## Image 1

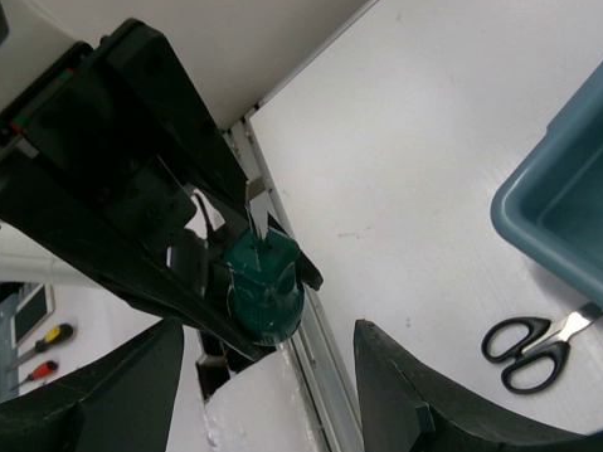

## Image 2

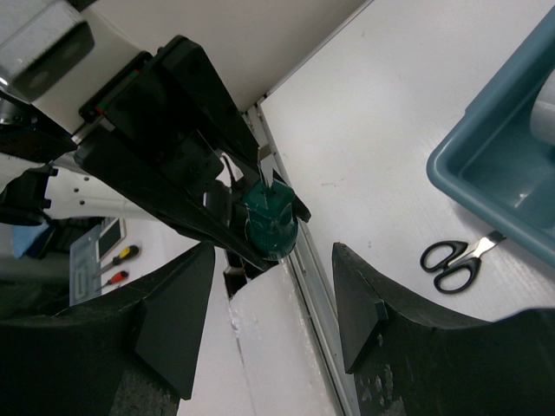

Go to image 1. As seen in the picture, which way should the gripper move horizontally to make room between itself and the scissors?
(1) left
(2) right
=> 1
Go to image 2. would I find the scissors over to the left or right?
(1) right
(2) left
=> 1
